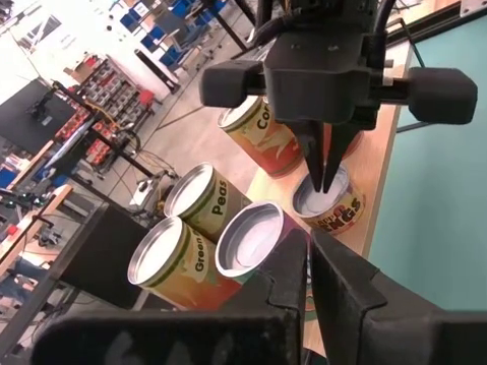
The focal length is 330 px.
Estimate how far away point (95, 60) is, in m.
4.884
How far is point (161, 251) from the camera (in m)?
0.280
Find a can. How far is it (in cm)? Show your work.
Position in the image: (171, 268)
Edge pixels: (165, 299), (208, 241)
Size in pixels = sqrt((208 - 165)**2 + (299 - 241)**2) = 72 px
Physical size ~ 5.9 cm
Depth = focal length * physical size / size in pixels = 330 * 5.9 / 72 = 27.0 cm
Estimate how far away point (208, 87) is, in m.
0.239
